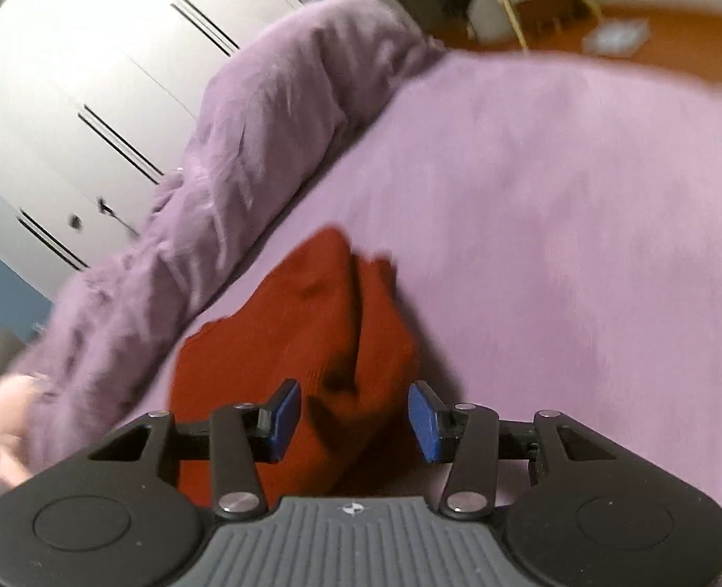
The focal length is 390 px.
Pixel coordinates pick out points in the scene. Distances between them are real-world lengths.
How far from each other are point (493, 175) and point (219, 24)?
6.588ft

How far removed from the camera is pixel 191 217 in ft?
1.817

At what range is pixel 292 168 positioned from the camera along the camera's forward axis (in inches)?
21.59

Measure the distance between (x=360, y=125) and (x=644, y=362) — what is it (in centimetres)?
54.2

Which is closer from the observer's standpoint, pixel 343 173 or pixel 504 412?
pixel 504 412

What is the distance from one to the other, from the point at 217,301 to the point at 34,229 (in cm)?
221.4

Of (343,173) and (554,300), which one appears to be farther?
(343,173)

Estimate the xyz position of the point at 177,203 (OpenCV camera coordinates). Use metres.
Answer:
(-0.312, -0.153, 0.593)

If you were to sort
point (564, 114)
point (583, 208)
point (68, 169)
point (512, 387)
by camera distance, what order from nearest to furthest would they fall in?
point (512, 387) < point (583, 208) < point (564, 114) < point (68, 169)

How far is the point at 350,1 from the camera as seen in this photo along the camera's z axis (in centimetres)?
49.6

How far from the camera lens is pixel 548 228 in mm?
204

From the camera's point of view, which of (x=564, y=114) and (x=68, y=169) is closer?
(x=564, y=114)

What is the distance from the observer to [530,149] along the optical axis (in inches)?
10.18

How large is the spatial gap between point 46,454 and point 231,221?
737mm

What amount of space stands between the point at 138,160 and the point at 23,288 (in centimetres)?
122.3

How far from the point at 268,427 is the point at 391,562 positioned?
0.057m

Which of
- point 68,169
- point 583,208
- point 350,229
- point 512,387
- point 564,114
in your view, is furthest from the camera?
point 68,169

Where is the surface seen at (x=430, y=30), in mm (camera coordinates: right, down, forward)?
(574, -2147, 2596)

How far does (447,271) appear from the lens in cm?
25.3

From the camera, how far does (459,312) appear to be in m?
0.224

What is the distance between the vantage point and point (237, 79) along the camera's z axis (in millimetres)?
506

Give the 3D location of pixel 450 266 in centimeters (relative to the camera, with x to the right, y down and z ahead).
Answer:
(6.0, -1.8, 25.4)

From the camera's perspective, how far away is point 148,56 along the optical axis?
60.14 inches
